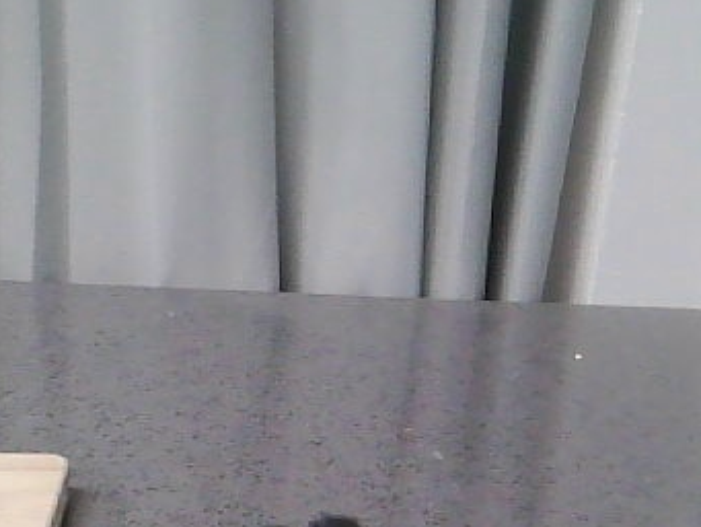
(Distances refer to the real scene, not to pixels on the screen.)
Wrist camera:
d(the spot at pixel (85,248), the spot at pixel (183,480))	358 millimeters.
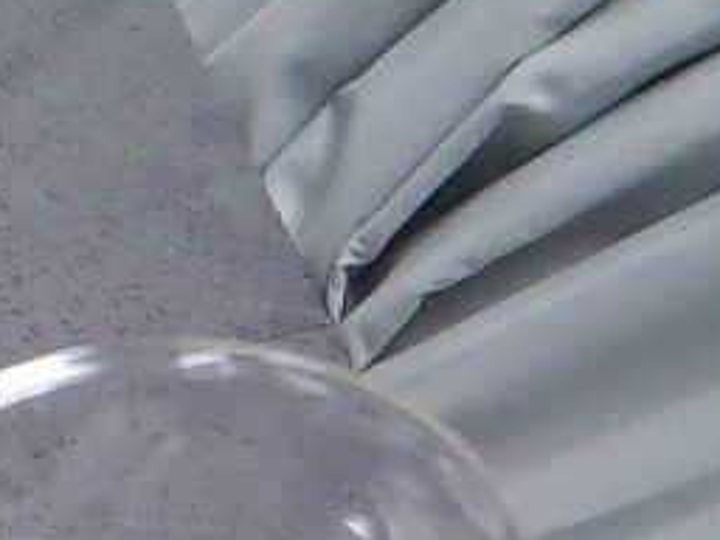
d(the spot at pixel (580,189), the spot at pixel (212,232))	160 millimeters.
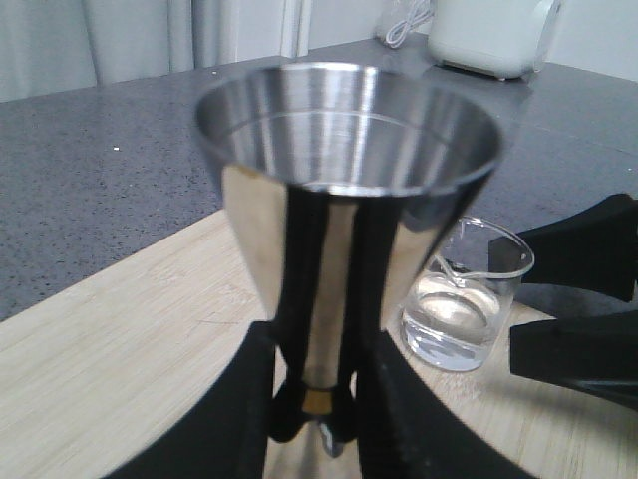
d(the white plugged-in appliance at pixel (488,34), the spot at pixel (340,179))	859 millimeters.
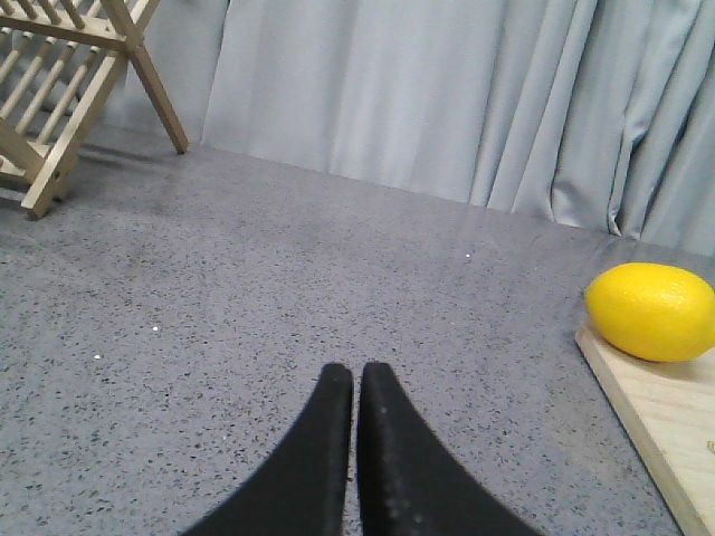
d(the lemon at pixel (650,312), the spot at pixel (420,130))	430 millimeters.
